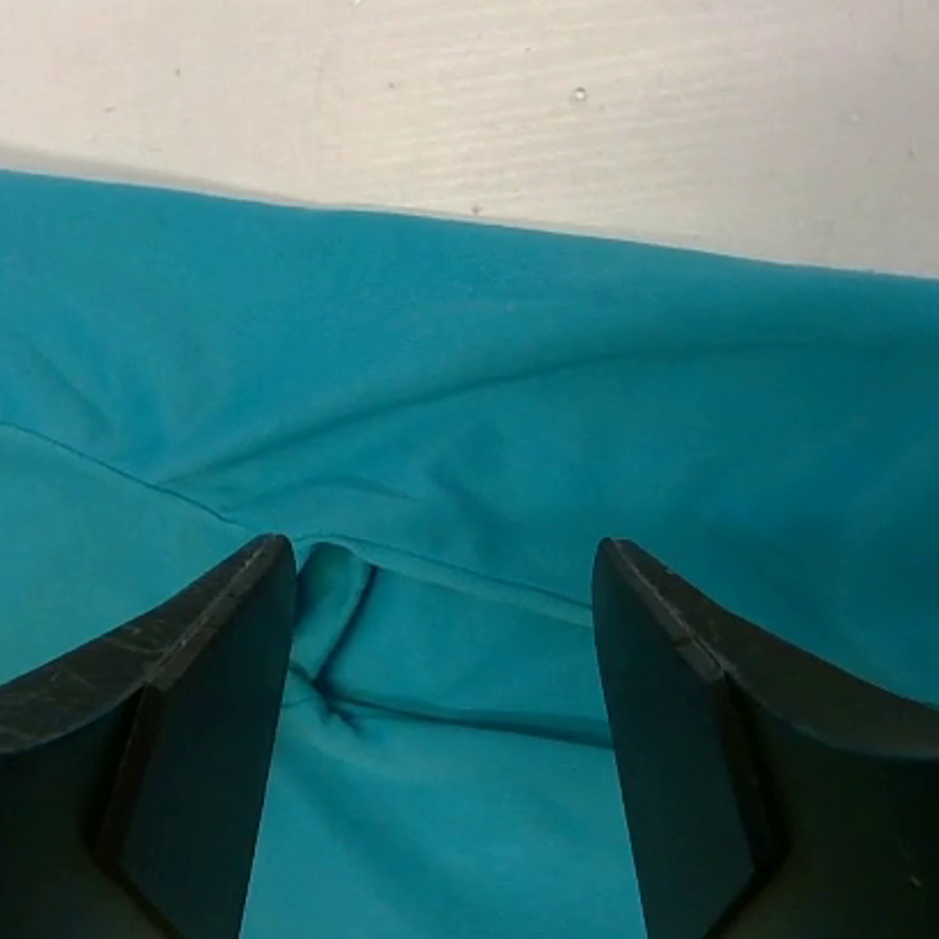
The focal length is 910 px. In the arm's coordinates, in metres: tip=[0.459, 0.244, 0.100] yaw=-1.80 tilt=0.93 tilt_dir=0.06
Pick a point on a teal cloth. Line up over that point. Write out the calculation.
Teal cloth: at (88, 384)
Where the gripper would land: (551, 503)
Offset right in the image ≈ -0.146 m
Offset up in the image ≈ 0.033 m
Image right, in the arm's axes = (cos(yaw), sin(yaw)) = (cos(-1.80), sin(-1.80)) = (-0.227, -0.974)
Image up, in the arm's axes = (-sin(yaw), cos(yaw)) = (0.974, -0.227)
Move = offset right × image right + offset up × image up = -0.146 × (-0.227, -0.974) + 0.033 × (0.974, -0.227) = (0.065, 0.135) m
Target = tip + move = (0.459, 0.244) + (0.065, 0.135) = (0.524, 0.379) m
Distance to move = √(0.065² + 0.135²) = 0.150 m
Lined up already (within 0.02 m)? 0.150 ≥ 0.02, so no
